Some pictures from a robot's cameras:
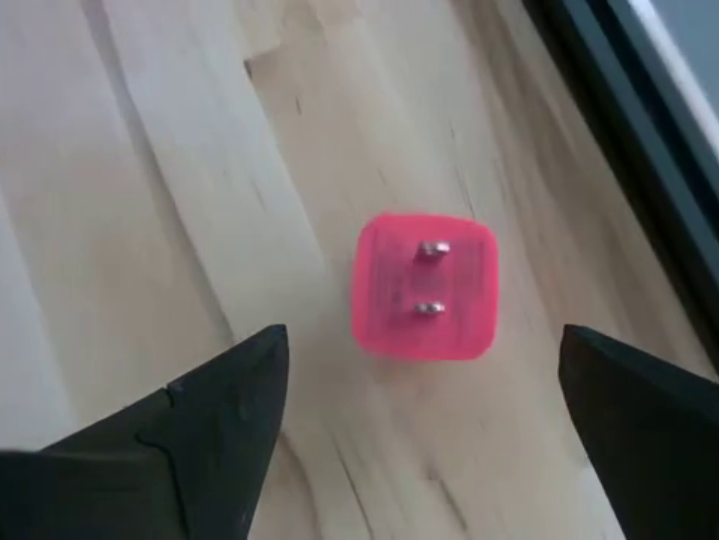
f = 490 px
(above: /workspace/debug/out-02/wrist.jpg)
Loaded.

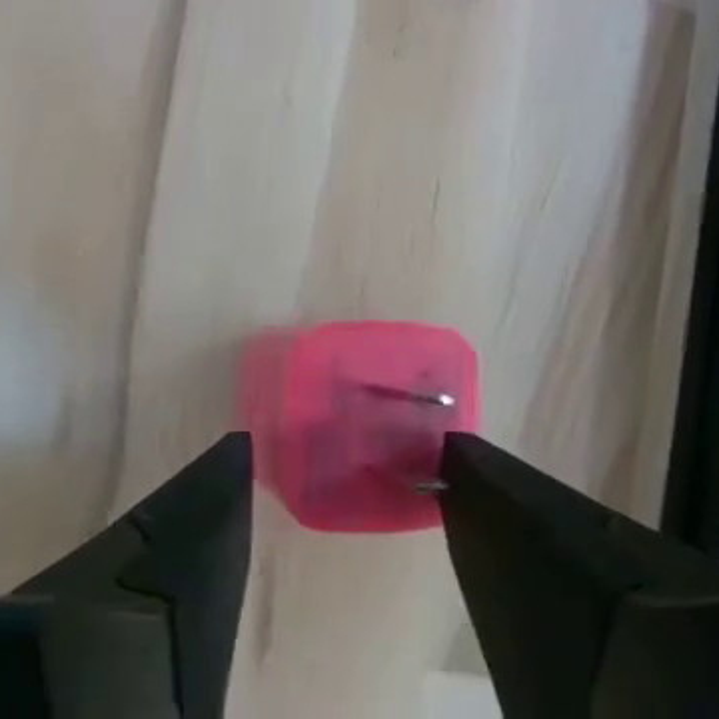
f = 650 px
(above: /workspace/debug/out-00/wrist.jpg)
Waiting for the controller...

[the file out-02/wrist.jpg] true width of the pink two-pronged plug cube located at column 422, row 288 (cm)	3.4
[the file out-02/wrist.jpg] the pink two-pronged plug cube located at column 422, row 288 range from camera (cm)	11.3
